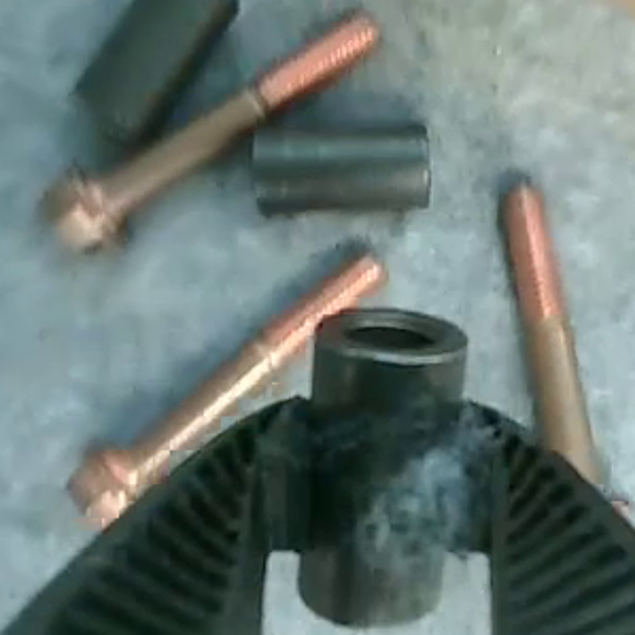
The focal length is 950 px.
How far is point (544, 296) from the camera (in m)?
0.193
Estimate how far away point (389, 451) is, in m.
0.110
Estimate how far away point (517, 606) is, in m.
0.093
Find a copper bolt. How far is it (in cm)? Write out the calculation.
Pixel: (90, 209)
Edges: (56, 226), (362, 59)
Span in pixels = √((362 - 56)² + (226 - 59)²) = 349 px
Actual span ≈ 6.8 cm
Distance = focal length · actual span / span in pixels = 950 · 6.8 / 349 = 18.5 cm
